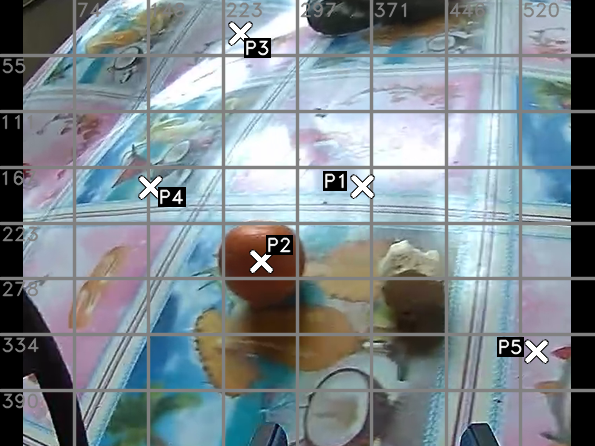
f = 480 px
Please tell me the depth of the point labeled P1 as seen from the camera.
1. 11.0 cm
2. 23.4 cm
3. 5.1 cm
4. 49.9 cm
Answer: 2. 23.4 cm
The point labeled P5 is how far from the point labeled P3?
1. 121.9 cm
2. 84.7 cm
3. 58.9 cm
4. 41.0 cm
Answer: 4. 41.0 cm
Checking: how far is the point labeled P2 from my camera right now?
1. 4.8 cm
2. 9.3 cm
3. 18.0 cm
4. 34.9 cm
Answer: 3. 18.0 cm
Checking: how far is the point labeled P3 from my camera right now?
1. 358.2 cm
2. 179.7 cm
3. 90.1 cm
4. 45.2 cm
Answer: 4. 45.2 cm
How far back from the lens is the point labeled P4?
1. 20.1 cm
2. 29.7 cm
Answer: 2. 29.7 cm
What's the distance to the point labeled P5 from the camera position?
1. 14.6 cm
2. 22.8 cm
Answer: 1. 14.6 cm
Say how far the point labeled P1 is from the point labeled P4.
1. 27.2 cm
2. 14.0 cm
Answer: 2. 14.0 cm
